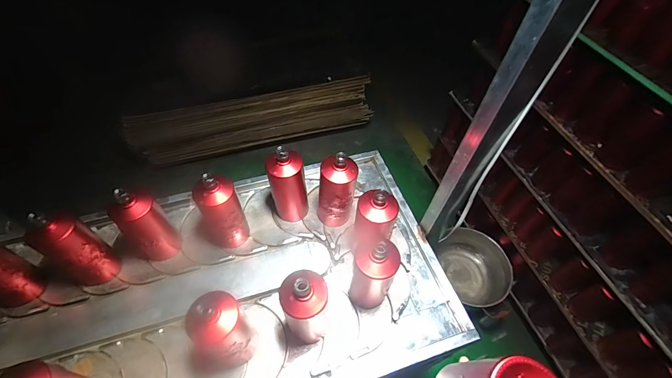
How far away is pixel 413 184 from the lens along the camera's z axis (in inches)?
69.50

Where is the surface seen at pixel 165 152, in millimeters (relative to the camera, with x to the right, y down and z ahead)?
(-867, -186, 1665)

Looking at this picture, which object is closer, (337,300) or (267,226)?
(337,300)

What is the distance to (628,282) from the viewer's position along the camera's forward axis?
94.1 centimetres

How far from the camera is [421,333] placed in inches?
26.95

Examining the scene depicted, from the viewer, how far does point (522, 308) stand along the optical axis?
1.34m

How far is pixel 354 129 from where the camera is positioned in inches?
76.83

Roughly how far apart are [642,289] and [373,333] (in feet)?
2.62

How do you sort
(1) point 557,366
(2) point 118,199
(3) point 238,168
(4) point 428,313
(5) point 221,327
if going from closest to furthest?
(5) point 221,327, (2) point 118,199, (4) point 428,313, (1) point 557,366, (3) point 238,168

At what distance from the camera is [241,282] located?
0.72 metres

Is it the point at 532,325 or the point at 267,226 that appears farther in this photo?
the point at 532,325

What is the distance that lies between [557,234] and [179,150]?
5.566 feet

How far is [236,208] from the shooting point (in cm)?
69.9

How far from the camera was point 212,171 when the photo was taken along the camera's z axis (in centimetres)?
183.9

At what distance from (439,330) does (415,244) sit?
0.646 feet

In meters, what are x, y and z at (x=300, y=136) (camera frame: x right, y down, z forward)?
(-0.201, -0.292, 1.828)

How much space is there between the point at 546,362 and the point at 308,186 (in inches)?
50.61

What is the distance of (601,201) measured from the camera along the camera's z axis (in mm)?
927

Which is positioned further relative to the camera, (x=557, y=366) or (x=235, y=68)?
(x=235, y=68)

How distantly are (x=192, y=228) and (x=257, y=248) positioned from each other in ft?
0.56

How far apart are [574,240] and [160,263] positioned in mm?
1171

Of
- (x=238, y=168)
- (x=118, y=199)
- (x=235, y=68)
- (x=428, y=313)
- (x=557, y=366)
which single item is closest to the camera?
(x=118, y=199)

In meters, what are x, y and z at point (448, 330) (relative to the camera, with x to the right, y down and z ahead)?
(0.237, 0.298, 0.689)
